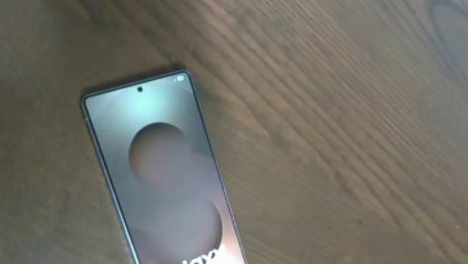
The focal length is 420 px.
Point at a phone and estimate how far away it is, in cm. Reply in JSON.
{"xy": [144, 121], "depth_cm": 27.2}
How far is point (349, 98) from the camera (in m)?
0.39
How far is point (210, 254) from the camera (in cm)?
29.5
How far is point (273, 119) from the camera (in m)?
0.34
